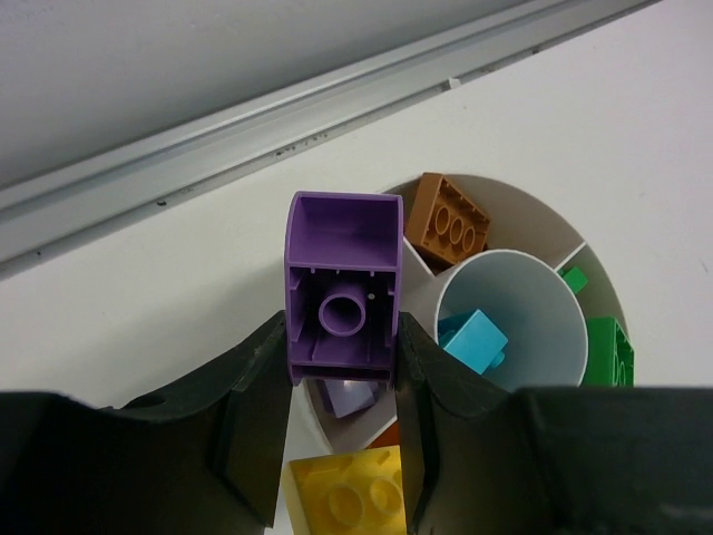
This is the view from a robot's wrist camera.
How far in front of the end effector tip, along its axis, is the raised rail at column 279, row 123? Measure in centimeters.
19.5 centimeters ahead.
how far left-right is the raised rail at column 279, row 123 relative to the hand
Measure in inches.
Maybe 2.0 inches left.
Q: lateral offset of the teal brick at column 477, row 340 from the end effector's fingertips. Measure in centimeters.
Looks like 5.4 centimeters right.
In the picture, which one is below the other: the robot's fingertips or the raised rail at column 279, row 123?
In the picture, the robot's fingertips are below the raised rail at column 279, row 123.
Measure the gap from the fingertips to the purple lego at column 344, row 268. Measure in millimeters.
It's 30 millimeters.
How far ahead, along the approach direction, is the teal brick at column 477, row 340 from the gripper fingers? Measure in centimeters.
1.0 centimeters in the pointing direction.
